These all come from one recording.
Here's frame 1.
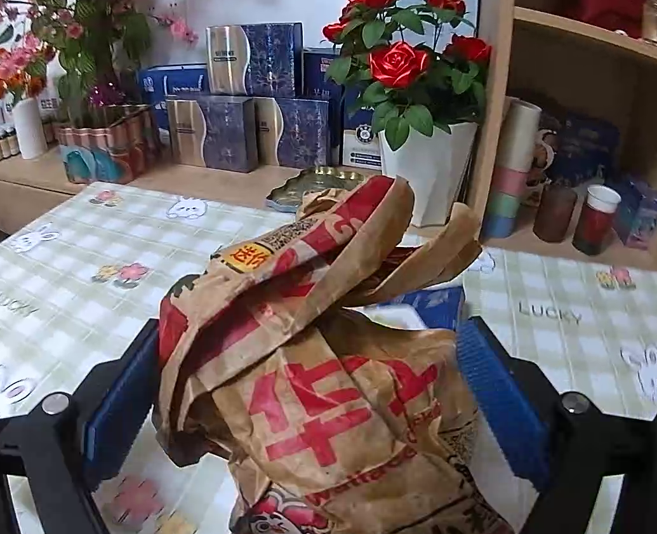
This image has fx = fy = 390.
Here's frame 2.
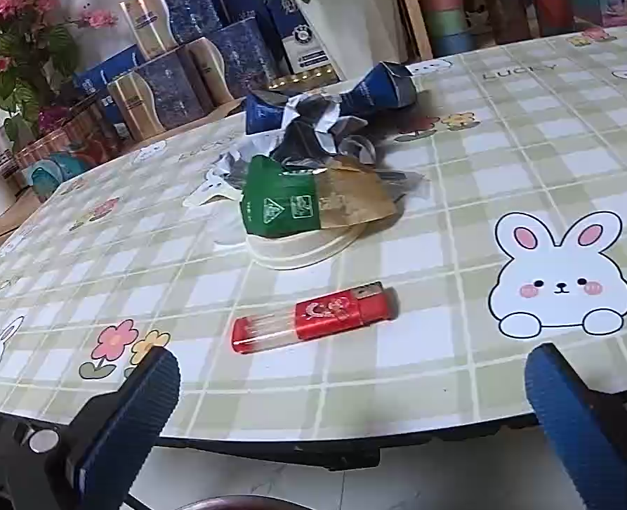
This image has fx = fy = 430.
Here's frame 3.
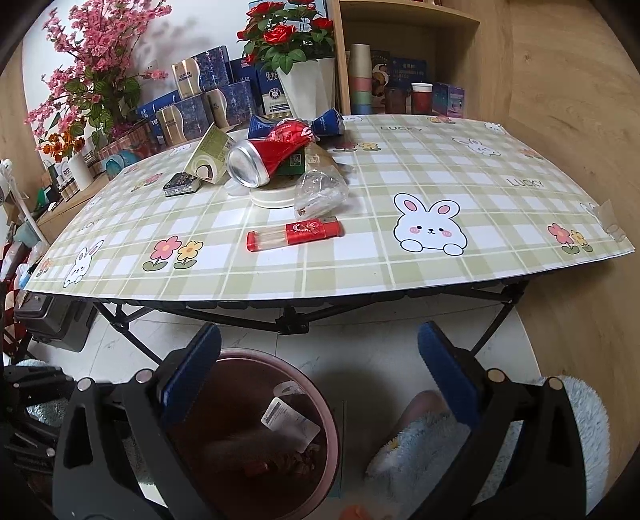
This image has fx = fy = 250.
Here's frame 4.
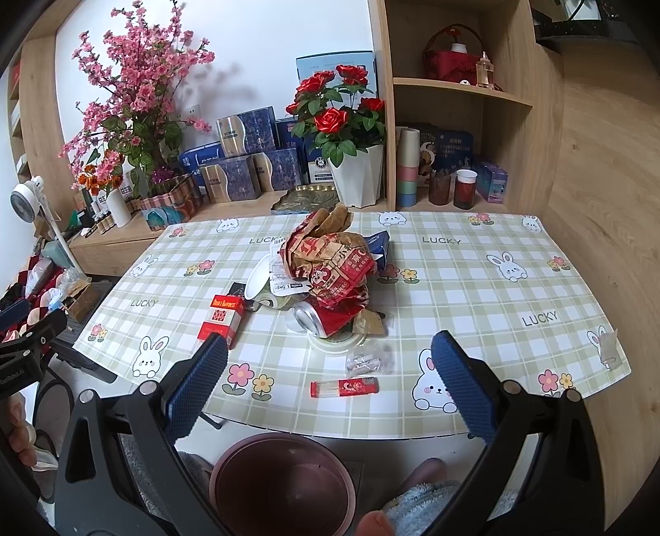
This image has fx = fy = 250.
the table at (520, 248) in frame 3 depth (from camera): 18cm
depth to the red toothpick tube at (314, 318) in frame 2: 22cm
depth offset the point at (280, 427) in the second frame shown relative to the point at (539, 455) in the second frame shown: -36cm
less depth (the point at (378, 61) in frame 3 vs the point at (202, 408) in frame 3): The point at (202, 408) in frame 3
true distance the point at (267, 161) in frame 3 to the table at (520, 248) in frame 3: 26cm
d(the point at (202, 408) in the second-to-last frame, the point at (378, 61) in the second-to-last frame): 104cm
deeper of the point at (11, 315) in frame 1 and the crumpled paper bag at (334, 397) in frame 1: The point at (11, 315) in frame 1
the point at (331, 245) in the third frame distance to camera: 21cm
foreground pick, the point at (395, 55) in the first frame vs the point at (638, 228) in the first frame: The point at (395, 55) in the first frame
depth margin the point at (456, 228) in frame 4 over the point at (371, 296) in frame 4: 14cm
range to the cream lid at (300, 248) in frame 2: 27cm
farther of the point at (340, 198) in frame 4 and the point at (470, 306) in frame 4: The point at (340, 198) in frame 4
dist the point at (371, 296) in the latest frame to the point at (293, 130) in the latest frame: 47cm
